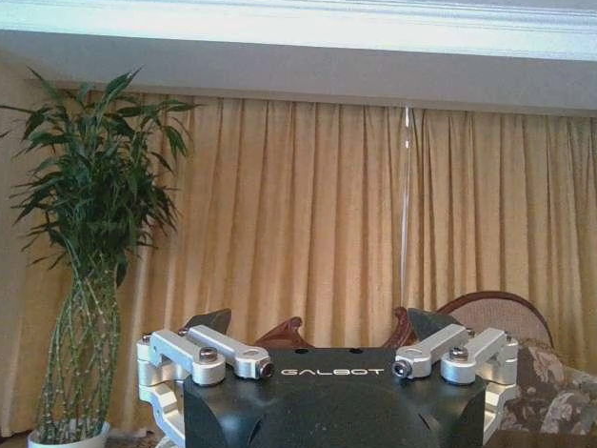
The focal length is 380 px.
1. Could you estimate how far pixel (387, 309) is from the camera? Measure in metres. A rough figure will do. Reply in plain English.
Relative to the camera, pixel (387, 309) sits at a depth of 2.4 metres.
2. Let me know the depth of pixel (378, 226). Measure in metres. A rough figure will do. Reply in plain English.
In this image, the depth of pixel (378, 226) is roughly 2.5 metres.
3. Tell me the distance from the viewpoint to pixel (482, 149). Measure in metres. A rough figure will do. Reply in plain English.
In this image, the depth of pixel (482, 149) is roughly 2.7 metres.
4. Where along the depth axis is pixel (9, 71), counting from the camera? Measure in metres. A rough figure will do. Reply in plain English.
From the lens, pixel (9, 71) is about 2.2 metres away.
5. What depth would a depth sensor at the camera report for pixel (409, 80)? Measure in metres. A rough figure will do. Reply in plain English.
From the viewpoint of this photo, pixel (409, 80) is 2.2 metres away.
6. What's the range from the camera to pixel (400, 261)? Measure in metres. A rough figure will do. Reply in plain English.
Measured from the camera, pixel (400, 261) is 2.5 metres away.
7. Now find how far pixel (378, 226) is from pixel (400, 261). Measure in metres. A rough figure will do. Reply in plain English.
The direct distance between pixel (400, 261) and pixel (378, 226) works out to 0.3 metres.
